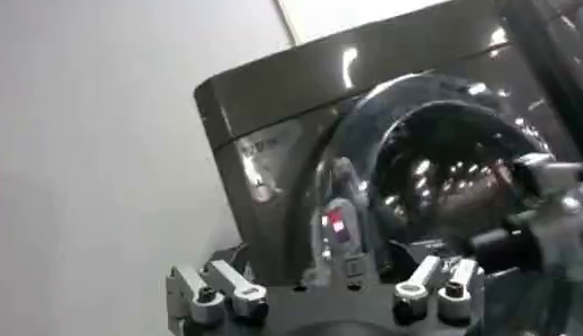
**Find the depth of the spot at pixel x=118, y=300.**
Around 134.5 cm.

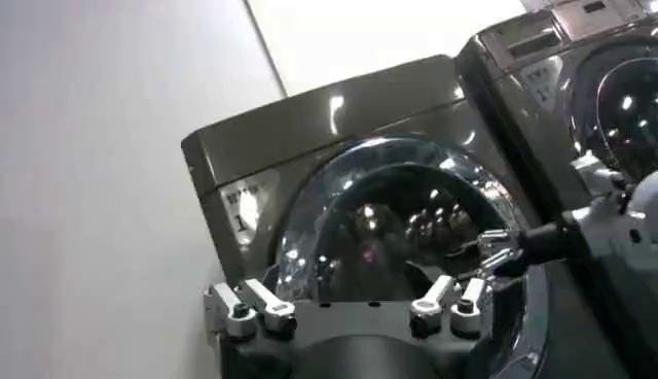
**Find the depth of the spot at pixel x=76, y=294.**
Around 127.4 cm.

